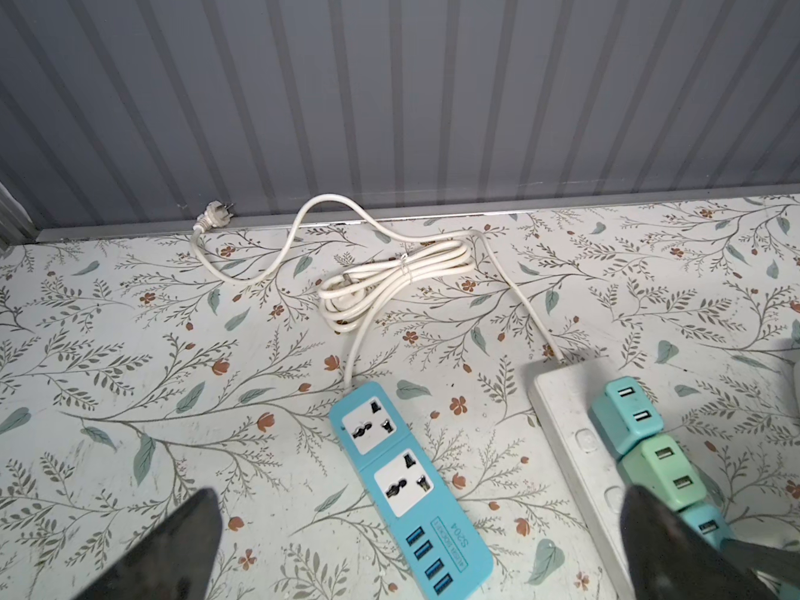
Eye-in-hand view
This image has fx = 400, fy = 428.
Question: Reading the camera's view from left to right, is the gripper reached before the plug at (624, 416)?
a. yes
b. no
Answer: a. yes

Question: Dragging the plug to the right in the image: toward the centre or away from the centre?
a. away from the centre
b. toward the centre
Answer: a. away from the centre

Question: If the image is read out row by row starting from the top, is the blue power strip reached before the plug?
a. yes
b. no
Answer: b. no

